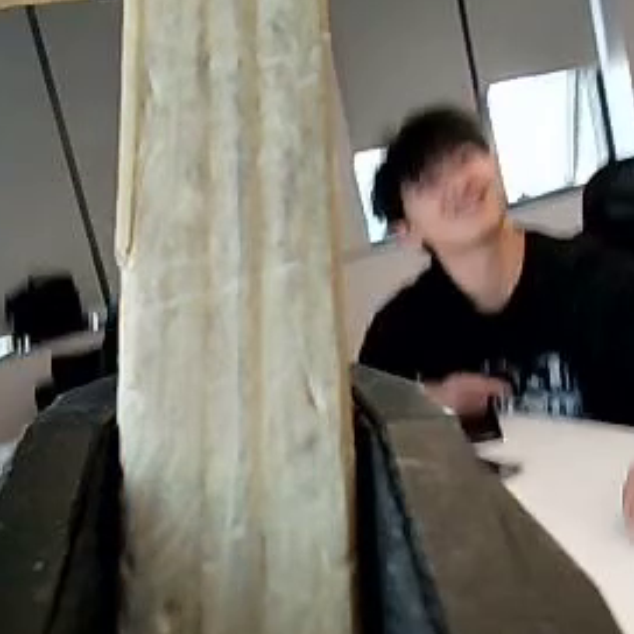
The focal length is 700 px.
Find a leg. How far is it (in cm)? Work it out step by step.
Location: (236, 320)
Opposite edges: (122, 286), (341, 286)
Size in pixels = 341 - 122 = 219 px
Actual size ≈ 2.4 cm
Depth = focal length × actual size / size in pixels = 700 × 2.4 / 219 = 7.7 cm
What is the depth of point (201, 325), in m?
0.075
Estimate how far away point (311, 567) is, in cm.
6.8
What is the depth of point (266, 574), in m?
0.068
